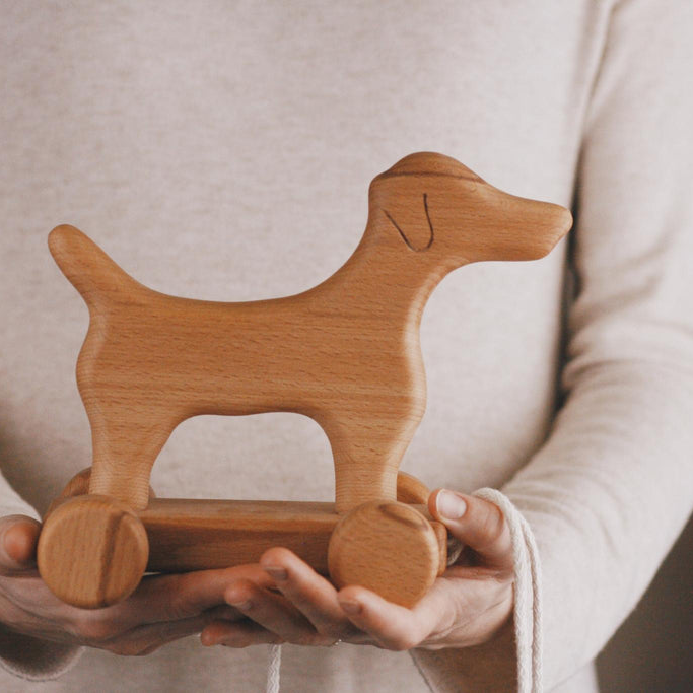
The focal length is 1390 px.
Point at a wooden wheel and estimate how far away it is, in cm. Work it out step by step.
Location: (91, 551)
Endpoints: (89, 495), (94, 608)
Span in pixels = √((94 - 89)² + (608 - 495)²) = 113 px
Actual span ≈ 3.6 cm
Distance from the camera = focal length × actual span / span in pixels = 1390 × 3.6 / 113 = 44.3 cm
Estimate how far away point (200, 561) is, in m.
0.462
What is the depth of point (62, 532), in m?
0.440
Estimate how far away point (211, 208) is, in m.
0.624
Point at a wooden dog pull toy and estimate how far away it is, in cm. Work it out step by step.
Location: (278, 369)
Endpoints: (42, 572), (545, 203)
Span in pixels = √((545 - 42)² + (572 - 203)²) = 624 px
Actual span ≈ 21.4 cm
Distance from the camera = focal length × actual span / span in pixels = 1390 × 21.4 / 624 = 47.7 cm
